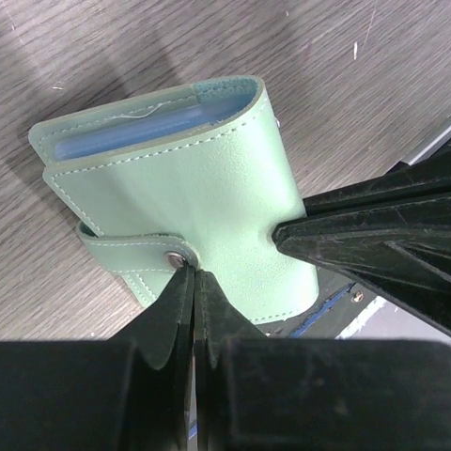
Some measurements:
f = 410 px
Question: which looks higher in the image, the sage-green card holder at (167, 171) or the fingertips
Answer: the sage-green card holder at (167, 171)

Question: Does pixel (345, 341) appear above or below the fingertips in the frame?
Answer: below

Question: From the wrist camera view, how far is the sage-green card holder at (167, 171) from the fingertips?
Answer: approximately 4.6 centimeters

